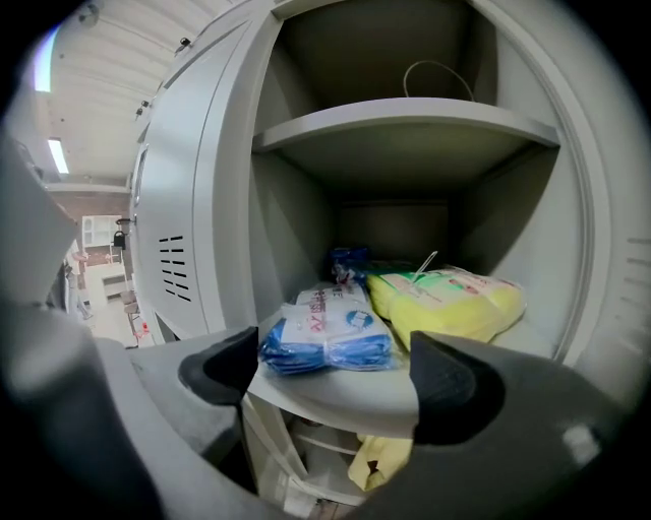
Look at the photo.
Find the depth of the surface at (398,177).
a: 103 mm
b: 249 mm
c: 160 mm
b
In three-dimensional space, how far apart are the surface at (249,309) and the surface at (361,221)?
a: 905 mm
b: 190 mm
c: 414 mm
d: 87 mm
c
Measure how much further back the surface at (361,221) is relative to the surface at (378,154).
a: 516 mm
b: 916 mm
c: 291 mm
c
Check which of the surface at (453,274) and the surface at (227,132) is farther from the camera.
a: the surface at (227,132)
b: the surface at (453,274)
b
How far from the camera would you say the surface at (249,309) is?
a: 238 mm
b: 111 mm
b
